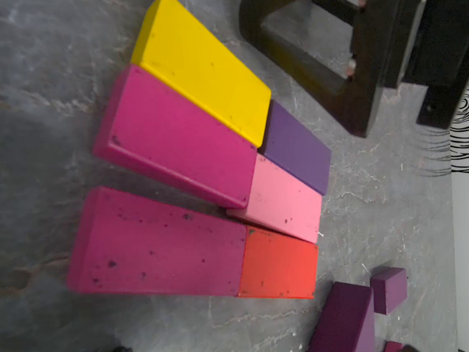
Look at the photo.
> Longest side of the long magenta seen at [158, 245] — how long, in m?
Taking its longest dimension, the long magenta seen at [158, 245] measures about 0.060 meters.
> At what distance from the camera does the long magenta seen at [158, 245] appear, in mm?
Seen from the camera, the long magenta seen at [158, 245] lies at a depth of 92 millimeters.
